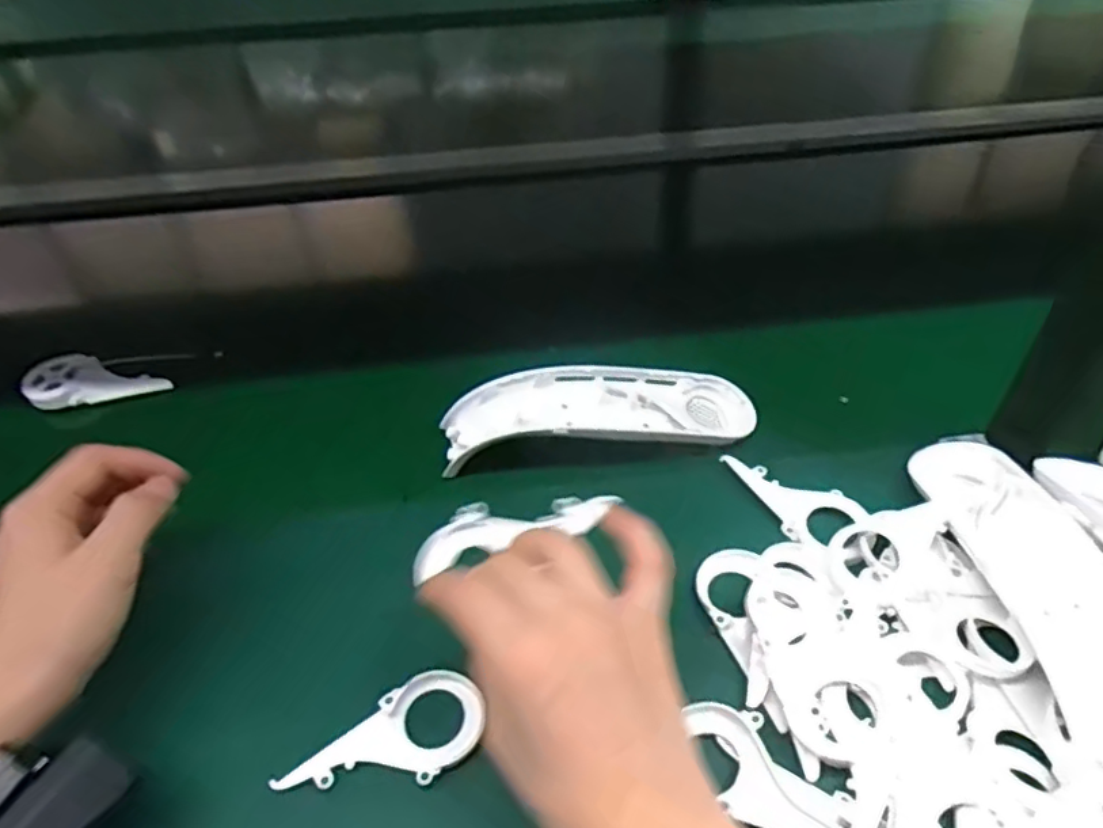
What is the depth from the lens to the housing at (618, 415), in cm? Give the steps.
Opposite edges: (441, 429), (746, 393)
Real size across the view ≈ 19.4 cm
Size in the image = sqrt((746 - 441)^2 + (429 - 393)^2) = 307 px
Focal length ≈ 760 px
Distance = focal length * real size / size in the image = 760 * 19.4 / 307 = 48.0 cm
